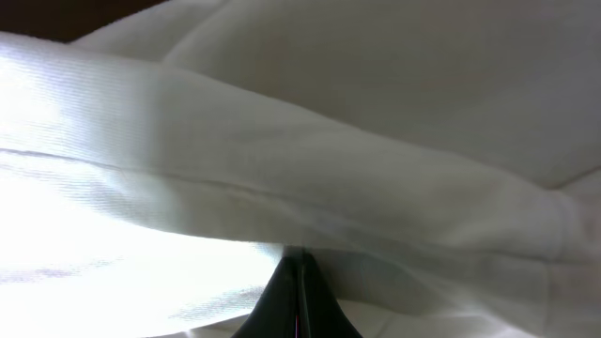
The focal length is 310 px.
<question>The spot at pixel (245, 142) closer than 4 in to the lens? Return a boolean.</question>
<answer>True</answer>
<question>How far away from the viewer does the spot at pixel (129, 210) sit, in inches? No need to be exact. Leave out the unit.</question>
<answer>3</answer>
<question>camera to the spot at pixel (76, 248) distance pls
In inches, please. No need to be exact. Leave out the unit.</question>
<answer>4</answer>
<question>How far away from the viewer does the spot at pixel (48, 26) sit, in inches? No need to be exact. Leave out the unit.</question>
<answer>3</answer>
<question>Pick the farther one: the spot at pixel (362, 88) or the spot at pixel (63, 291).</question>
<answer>spot at pixel (63, 291)</answer>
